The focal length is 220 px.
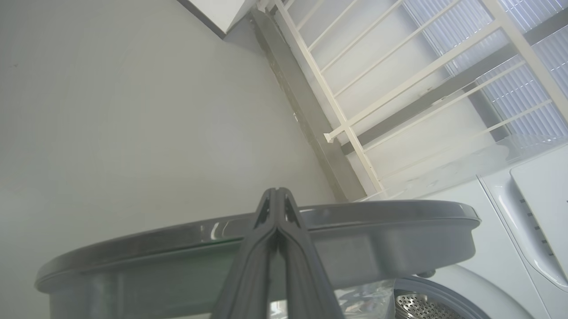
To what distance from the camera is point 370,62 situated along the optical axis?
3.356 feet

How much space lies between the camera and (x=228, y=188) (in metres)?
0.793

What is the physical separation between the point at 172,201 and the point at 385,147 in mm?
940

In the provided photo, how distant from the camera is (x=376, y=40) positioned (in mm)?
991

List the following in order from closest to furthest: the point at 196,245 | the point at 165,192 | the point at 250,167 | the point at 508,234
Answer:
the point at 196,245, the point at 508,234, the point at 165,192, the point at 250,167

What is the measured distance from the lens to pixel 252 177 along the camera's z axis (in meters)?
0.872

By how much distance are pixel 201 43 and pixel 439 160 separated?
3.931 ft

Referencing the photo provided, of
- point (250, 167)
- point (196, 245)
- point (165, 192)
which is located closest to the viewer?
point (196, 245)

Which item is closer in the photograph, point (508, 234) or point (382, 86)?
point (508, 234)

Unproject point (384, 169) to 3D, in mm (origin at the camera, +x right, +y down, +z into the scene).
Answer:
(494, 49, 1070)

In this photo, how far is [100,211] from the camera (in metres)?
0.527

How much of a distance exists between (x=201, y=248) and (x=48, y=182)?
638 millimetres

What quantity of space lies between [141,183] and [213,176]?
22.5 cm

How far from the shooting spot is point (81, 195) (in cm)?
51.1

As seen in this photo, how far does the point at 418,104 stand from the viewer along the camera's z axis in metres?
0.944

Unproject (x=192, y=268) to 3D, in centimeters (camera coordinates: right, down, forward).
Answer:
(-4.2, 5.1, 10.0)

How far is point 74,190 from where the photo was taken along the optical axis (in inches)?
19.94

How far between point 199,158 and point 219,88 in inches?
13.96

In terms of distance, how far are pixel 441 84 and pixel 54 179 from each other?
52.03 inches

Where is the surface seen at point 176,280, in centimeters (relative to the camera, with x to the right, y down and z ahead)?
(-5.0, 5.6, 10.0)

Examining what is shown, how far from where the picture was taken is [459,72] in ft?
2.797

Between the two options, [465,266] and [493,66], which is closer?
[465,266]

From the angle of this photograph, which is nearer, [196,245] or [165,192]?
[196,245]
